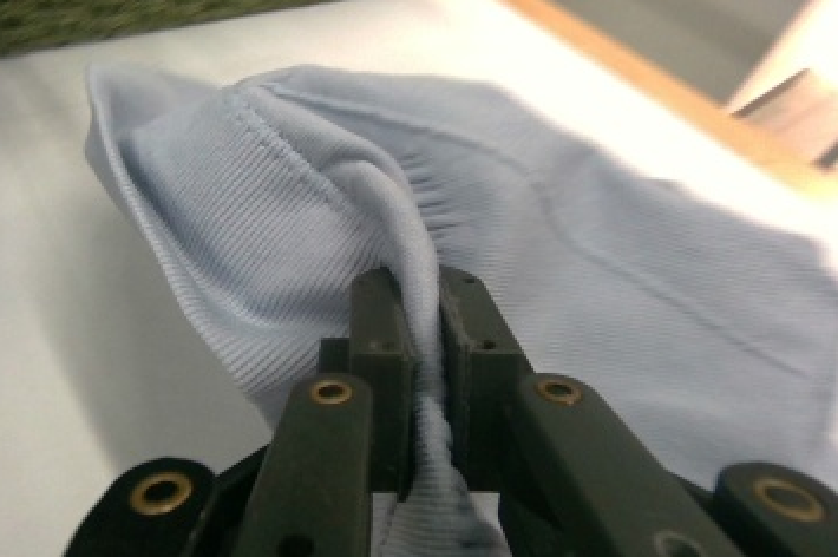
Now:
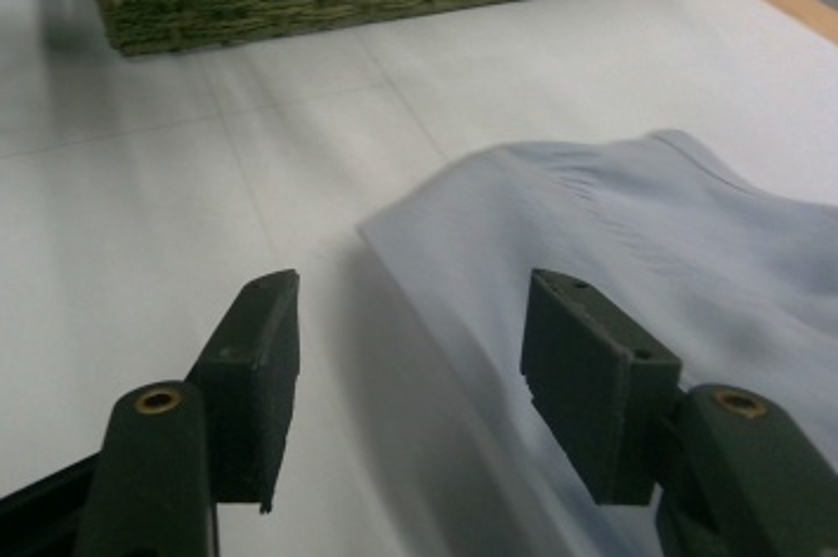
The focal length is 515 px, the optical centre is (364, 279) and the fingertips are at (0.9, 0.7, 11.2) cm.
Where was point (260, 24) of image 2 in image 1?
[36, 34]
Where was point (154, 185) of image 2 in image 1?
out of view
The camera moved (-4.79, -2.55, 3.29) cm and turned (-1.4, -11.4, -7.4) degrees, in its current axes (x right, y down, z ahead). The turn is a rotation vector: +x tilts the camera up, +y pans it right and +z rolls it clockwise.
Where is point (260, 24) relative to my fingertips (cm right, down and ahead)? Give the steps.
Match in image 1: (36, 34)
Lens distortion: small
Without the rotation = (36, 34) rotated by (1.4, 11.4, 7.4) degrees = (193, 11)
Disparity in x = 193 - 260 = -67 px
Pixels from centre = 193 - 364 = -171 px
Depth = (focal length × move right - pixels from centre × move ahead) / disparity = (515 × (-4.79) - (-171) × 3.29) / (-67) = (-2466.85 - (-562.59)) / (-67) = -1904.26 / (-67) = 28.4 cm
Right of the camera = (x - centre x) × depth / focal length = (260 - 364) × 28.4 / 515 = -5.7 cm
Down from the camera = (y - centre y) × depth / focal length = (24 - 279) × 28.4 / 515 = -14.1 cm
Offset = (right, down, depth) - fingertips = (-5.7, -14.1, 28.4) - (0.9, 0.7, 11.2) = (-6.6, -14.8, 17.2) cm
Between the fingers? no
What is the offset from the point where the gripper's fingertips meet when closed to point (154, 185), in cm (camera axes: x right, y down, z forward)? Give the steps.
Match in image 1: out of view, so can't triangulate
Estimated depth ≈ 22.4 cm
Right of the camera = (x - centre x) × depth / focal length = (154 - 364) × 22.4 / 515 = -9.1 cm
Down from the camera = (y - centre y) × depth / focal length = (185 - 279) × 22.4 / 515 = -4.1 cm
Offset = (right, down, depth) - fingertips = (-9.1, -4.1, 22.4) - (0.9, 0.7, 11.2) = (-10.0, -4.8, 11.2) cm
Between the fingers? no
